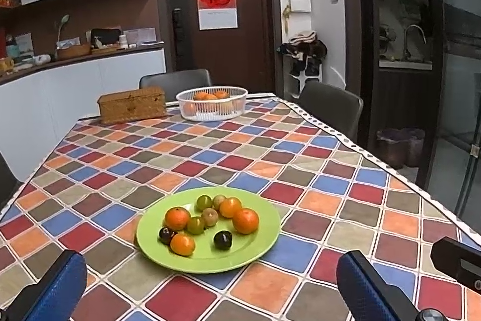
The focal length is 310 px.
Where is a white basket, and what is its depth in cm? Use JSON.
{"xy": [211, 103], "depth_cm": 98.1}
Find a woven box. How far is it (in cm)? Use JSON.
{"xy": [132, 105], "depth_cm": 109.3}
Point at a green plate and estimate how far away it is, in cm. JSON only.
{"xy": [255, 251], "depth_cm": 40.0}
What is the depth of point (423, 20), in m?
2.303
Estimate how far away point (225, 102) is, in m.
1.006
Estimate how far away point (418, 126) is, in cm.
221.0
